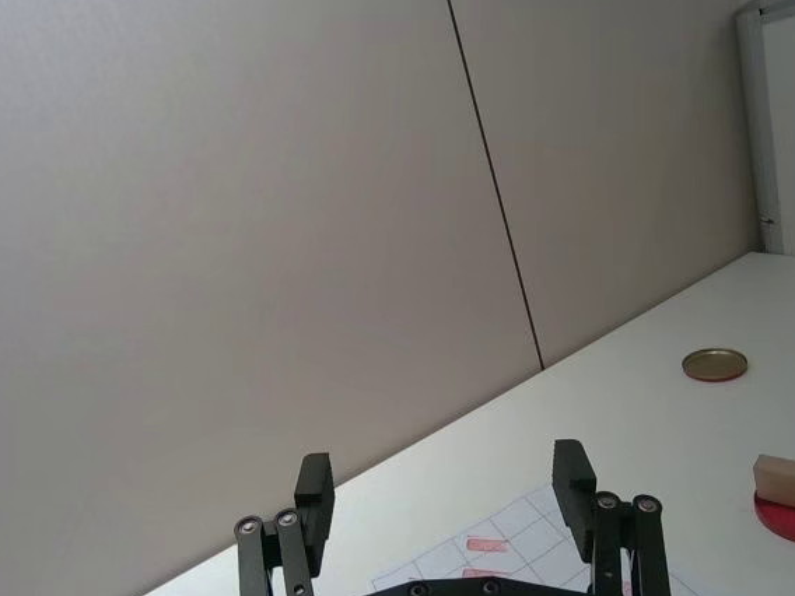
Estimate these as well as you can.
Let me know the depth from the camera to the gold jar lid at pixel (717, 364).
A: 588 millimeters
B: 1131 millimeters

A

